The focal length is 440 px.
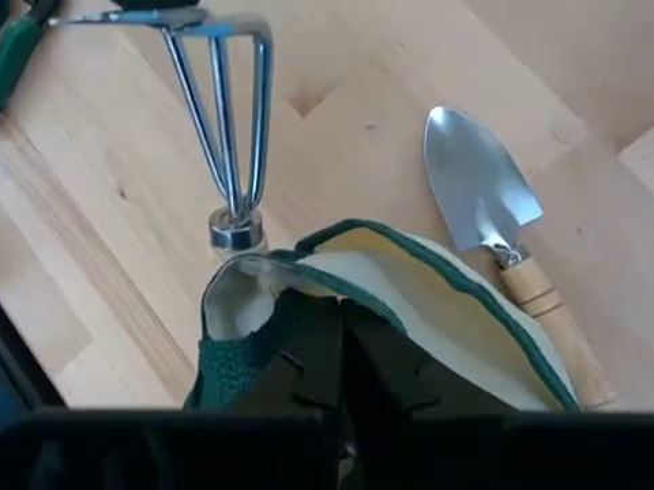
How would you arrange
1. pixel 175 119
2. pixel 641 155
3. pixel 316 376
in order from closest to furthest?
pixel 316 376, pixel 641 155, pixel 175 119

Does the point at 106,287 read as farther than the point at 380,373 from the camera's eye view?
Yes

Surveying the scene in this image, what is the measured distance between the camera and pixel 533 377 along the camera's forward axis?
4.68 inches

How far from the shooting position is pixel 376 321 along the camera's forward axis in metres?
0.090

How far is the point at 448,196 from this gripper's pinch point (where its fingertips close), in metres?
0.129

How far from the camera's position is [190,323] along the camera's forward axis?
25.4 cm

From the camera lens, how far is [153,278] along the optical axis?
259mm

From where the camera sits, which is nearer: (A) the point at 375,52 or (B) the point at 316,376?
(B) the point at 316,376

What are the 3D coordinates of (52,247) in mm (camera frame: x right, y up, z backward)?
(-178, -1, -274)

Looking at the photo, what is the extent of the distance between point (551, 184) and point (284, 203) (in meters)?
0.131

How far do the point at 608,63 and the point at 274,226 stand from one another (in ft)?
0.576

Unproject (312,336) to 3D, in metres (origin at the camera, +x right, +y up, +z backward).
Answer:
(-0.003, -0.017, -0.081)

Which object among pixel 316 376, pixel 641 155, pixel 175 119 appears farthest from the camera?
pixel 175 119

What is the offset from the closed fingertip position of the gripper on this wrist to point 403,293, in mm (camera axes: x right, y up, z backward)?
(17, 4, -14)

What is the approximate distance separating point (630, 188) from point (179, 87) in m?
0.236

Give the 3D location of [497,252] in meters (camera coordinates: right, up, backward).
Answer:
(0.079, -0.003, -0.209)

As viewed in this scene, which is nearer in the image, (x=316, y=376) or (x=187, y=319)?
(x=316, y=376)

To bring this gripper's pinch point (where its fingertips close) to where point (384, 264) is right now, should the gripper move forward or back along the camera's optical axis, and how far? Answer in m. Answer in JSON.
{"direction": "forward", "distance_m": 0.019}

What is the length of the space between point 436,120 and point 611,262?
10.3 centimetres

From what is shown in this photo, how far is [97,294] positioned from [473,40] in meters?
0.257

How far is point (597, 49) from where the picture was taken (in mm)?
206

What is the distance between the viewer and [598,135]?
20.7 centimetres

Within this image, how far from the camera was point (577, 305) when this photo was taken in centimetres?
21.1

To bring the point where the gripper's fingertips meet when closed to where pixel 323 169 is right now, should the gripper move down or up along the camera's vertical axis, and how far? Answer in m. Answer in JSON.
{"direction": "up", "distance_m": 0.058}

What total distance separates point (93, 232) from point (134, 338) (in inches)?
2.80

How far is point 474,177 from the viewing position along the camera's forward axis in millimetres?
216

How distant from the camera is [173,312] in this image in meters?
0.256
